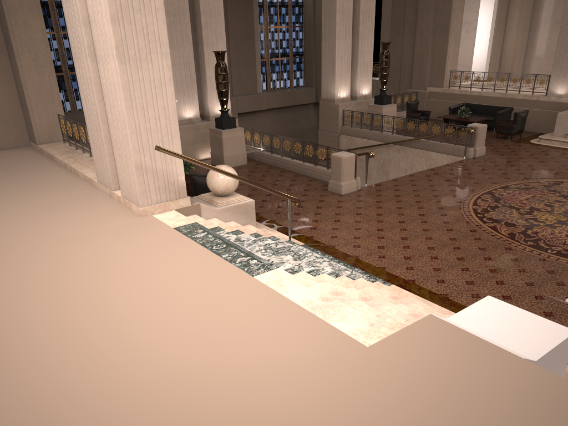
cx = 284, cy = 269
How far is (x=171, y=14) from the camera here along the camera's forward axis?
1220 cm

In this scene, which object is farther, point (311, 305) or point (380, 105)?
point (380, 105)

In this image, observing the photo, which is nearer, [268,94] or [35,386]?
[35,386]

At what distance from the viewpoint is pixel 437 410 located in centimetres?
310

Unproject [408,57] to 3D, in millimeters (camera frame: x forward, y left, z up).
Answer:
(19225, -4899, 8328)

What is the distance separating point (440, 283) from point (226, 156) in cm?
762

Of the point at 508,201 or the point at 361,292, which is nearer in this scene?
the point at 361,292

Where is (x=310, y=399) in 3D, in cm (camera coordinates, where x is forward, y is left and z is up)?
(323, -18, -86)

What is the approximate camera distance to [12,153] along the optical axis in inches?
414

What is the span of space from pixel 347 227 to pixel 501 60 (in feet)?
56.0

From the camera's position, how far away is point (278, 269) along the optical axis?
5020 mm

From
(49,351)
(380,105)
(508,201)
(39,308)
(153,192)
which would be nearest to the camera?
(49,351)

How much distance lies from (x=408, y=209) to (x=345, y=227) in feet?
5.21

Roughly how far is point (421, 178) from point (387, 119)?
4322 millimetres

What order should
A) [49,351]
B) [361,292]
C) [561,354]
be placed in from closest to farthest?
[49,351]
[561,354]
[361,292]

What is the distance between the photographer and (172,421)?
3.08 metres

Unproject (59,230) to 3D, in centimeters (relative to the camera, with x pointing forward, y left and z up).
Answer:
(622, 286, 49)

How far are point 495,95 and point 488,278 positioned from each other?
12419 millimetres

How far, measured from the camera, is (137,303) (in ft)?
14.6

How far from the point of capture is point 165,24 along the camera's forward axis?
5.96 metres

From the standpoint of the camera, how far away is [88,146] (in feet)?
30.8

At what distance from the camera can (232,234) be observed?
6289 millimetres

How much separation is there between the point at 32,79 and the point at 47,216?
5.19 m
